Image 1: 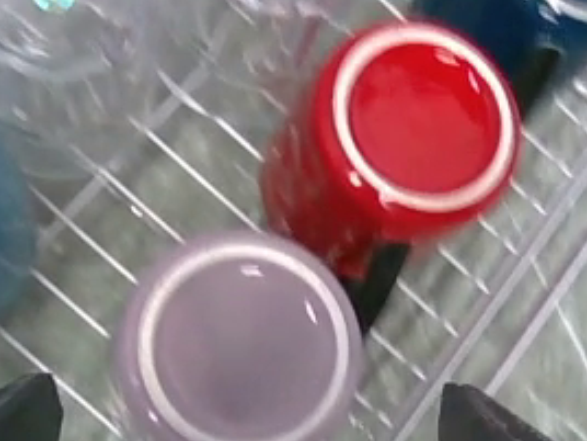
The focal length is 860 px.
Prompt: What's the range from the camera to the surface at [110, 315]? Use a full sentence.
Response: The surface at [110, 315] appears at a camera distance of 15.7 in.

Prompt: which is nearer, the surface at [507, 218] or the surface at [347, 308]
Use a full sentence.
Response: Between the surface at [507, 218] and the surface at [347, 308], the one that comes first in depth is the surface at [347, 308].

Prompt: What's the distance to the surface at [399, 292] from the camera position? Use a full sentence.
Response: The photo places the surface at [399, 292] at a depth of 17.3 in.

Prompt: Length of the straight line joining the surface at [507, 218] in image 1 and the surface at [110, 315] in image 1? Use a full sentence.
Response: The vector from the surface at [507, 218] in image 1 to the surface at [110, 315] in image 1 has a length of 8.5 in.

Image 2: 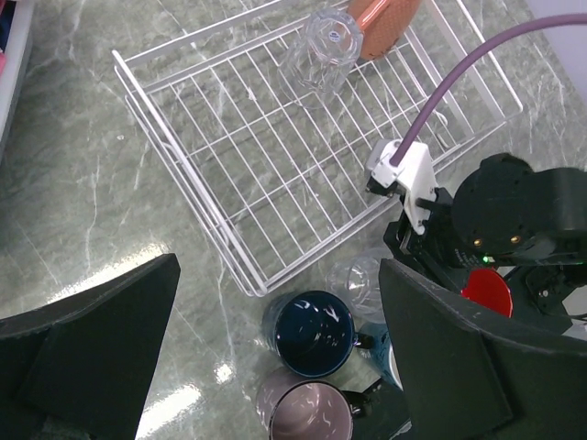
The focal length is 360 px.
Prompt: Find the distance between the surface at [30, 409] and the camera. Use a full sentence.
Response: Along the camera's viewing axis, the surface at [30, 409] is 2.7 in out.

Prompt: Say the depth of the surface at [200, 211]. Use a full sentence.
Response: The surface at [200, 211] lies at roughly 17.5 in from the camera.

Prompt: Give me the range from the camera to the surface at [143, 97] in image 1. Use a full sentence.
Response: Along the camera's viewing axis, the surface at [143, 97] in image 1 is 13.4 in out.

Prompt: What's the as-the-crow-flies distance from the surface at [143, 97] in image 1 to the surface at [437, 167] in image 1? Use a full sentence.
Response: The distance from the surface at [143, 97] in image 1 to the surface at [437, 167] in image 1 is 4.6 in.

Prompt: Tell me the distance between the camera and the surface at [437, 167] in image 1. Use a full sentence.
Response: In camera coordinates, the surface at [437, 167] in image 1 has a depth of 12.3 in.

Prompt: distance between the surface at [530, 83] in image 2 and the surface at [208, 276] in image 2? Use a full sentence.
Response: The vector from the surface at [530, 83] in image 2 to the surface at [208, 276] in image 2 has a length of 26.2 in.

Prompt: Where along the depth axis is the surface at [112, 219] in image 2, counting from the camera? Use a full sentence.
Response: Along the camera's viewing axis, the surface at [112, 219] in image 2 is 16.3 in out.

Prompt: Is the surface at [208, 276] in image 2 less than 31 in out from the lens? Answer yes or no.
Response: yes

